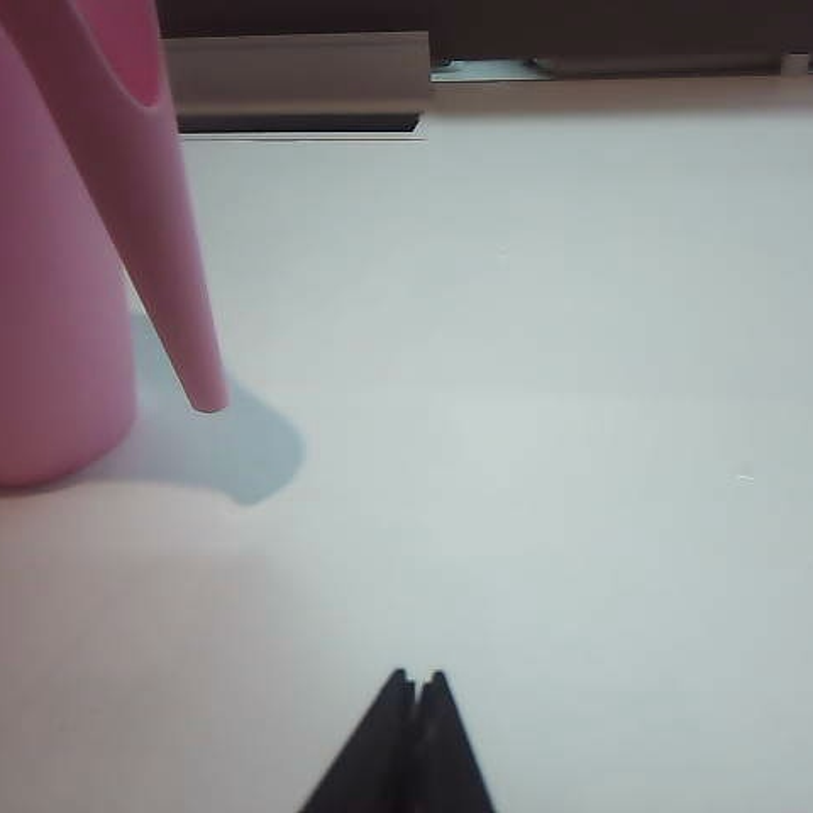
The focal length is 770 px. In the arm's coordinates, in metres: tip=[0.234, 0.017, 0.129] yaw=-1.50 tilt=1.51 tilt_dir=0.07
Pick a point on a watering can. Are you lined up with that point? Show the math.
Watering can: pixel (34, 253)
Going straight down, the gripper lands: below the image
Error right in the image ≈ -0.141 m
Error up in the image ≈ 0.168 m
Image right, in the arm's axes = (cos(yaw), sin(yaw)) = (cos(-1.50), sin(-1.50)) = (0.071, -0.997)
Image up, in the arm's axes = (-sin(yaw), cos(yaw)) = (0.997, 0.071)
Move = error right · image right + error up · image up = -0.141 · (0.071, -0.997) + 0.168 · (0.997, 0.071) = (0.157, 0.153) m
New position = tip + move = (0.234, 0.017) + (0.157, 0.153) = (0.391, 0.170) m
Length of the move = √(0.157² + 0.153²) = 0.219 m
Lined up (within 0.02 m)? 0.219 ≥ 0.02, so no
